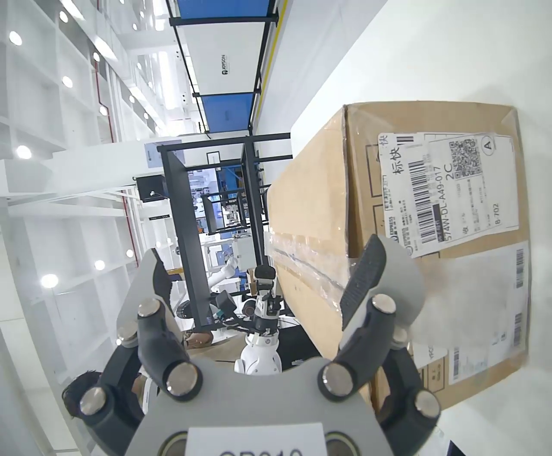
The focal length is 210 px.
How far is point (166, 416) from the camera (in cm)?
4.9
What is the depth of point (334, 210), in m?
0.153
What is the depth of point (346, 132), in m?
0.133
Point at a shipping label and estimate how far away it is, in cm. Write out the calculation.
Location: (449, 190)
Edges: (445, 133), (454, 245)
Size in pixels = sqrt((454 - 445)^2 + (245 - 133)^2) = 112 px
Physical size ≈ 8.2 cm
Depth = focal length * physical size / size in pixels = 210 * 8.2 / 112 = 15.4 cm
